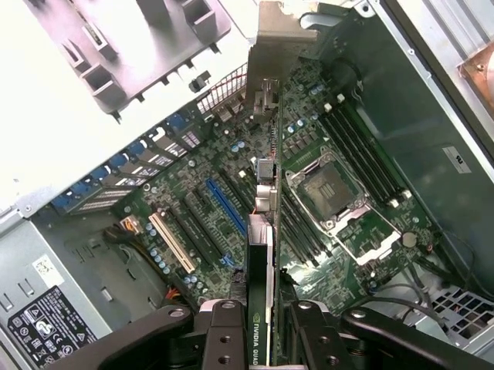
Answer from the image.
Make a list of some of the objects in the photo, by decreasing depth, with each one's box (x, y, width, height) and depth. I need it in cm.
open metal computer case: [0, 0, 494, 369]; 40.2 cm
green computer motherboard: [113, 60, 322, 253]; 38.2 cm

